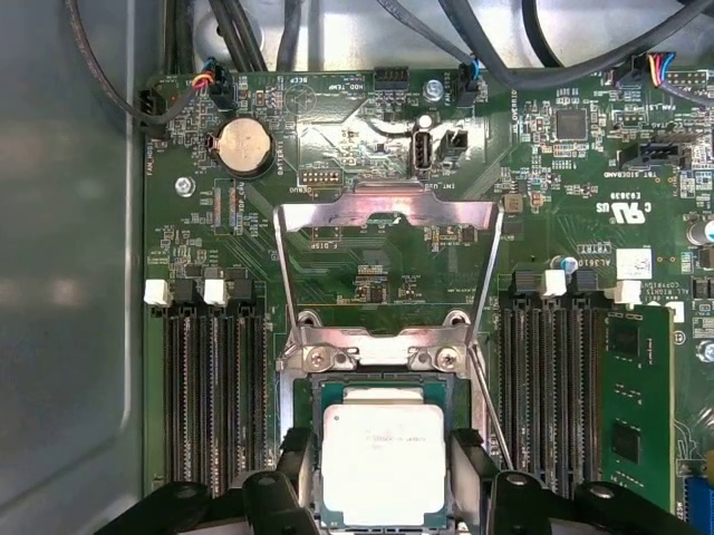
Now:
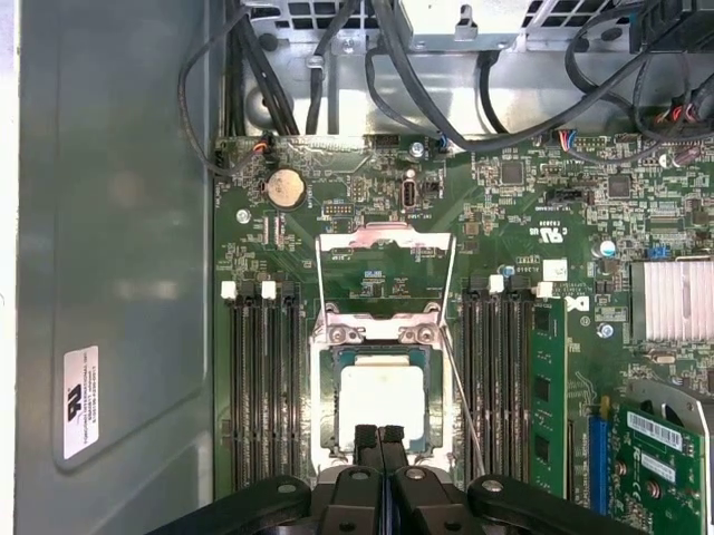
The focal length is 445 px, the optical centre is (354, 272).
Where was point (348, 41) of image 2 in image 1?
out of view
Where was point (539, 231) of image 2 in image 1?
[610, 207]
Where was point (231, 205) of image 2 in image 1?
[168, 172]
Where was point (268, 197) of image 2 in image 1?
[219, 159]
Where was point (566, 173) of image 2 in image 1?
[649, 123]
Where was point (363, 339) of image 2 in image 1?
[355, 364]
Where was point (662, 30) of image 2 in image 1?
out of view
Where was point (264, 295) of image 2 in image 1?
[208, 300]
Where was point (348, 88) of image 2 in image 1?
[336, 12]
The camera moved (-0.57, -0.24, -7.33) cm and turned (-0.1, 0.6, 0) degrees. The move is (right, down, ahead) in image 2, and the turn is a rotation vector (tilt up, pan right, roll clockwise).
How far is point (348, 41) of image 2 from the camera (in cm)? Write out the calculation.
Same point in image 1: out of view, so can't triangulate
Depth ≈ 25.2 cm
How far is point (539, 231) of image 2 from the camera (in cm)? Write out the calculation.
Same point in image 1: (610, 207)
Lens distortion: small
With the camera's turn undone = (610, 207) rotated by (0.1, -0.6, 0) degrees = (604, 207)
Disparity in x = 604 − 539 = 65 px
Pixels from centre = 604 − 354 = 250 px
Depth = (focal length × move right − pixels from centre × move ahead) / disparity = (445 × (-0.57) − 250 × (-7.33)) / 65 = (-253.65 − (-1832.5)) / 65 = 1578.85 / 65 = 24.3 cm
